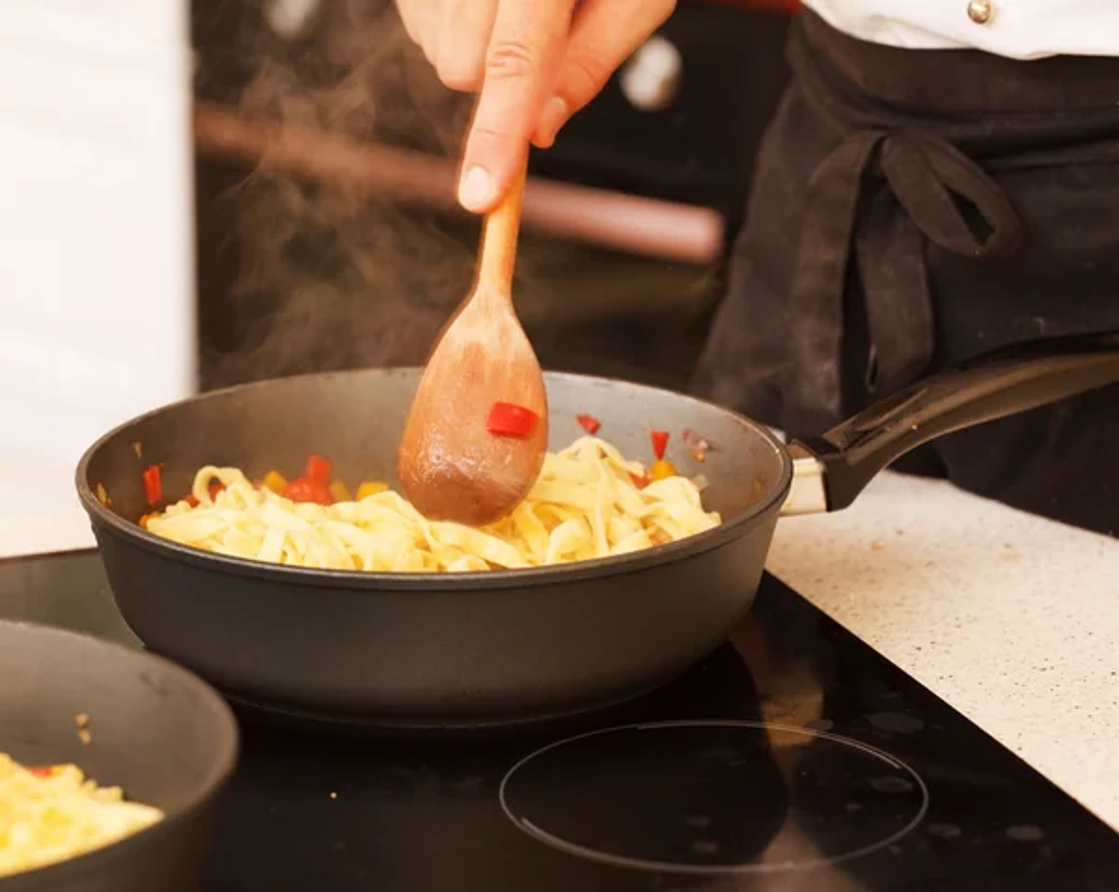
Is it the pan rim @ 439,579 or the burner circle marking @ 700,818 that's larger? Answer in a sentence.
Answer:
In reality, between the pan rim @ 439,579 and the burner circle marking @ 700,818, the bigger object is the pan rim.
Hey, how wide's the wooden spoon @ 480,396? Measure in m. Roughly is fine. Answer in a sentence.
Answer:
The real width of the wooden spoon @ 480,396 is roughly 0.05 metres.
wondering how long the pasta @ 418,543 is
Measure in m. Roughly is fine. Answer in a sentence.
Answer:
Tip to tip, the pasta @ 418,543 measures about 0.23 metres.
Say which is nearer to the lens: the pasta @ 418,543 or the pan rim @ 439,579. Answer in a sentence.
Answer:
Of the two, the pasta @ 418,543 and the pan rim @ 439,579, the one nearest the camera is the pan rim.
